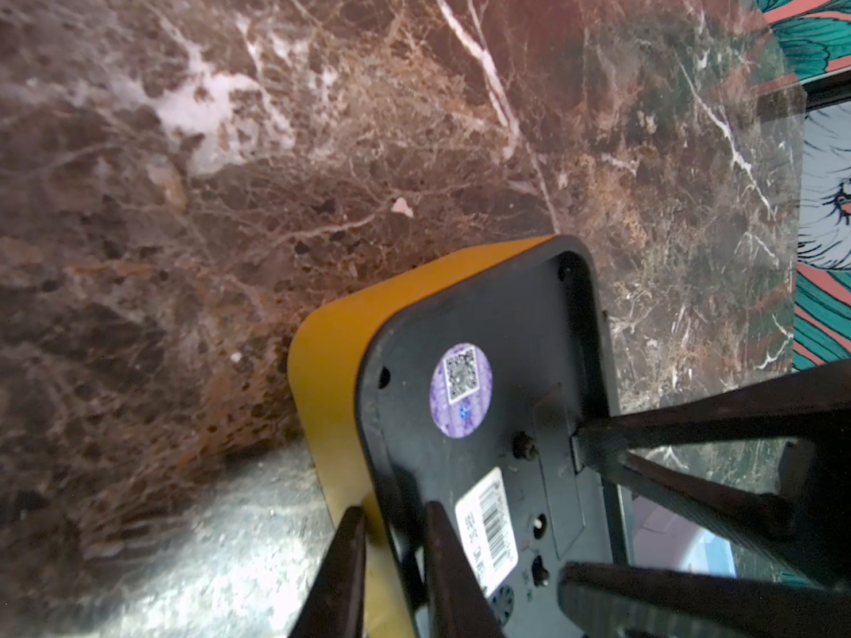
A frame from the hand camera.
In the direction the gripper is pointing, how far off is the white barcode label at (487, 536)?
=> Approx. 0.8 cm.
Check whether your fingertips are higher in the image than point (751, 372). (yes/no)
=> No.
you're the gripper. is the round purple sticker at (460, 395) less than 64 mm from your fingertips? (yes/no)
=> Yes.
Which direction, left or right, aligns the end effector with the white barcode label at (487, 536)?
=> Right, I think.
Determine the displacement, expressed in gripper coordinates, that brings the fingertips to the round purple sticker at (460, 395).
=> Go 1.8 cm right, 2.3 cm up and 1.8 cm forward.
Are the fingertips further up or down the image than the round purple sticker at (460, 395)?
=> The fingertips are further down in the image.
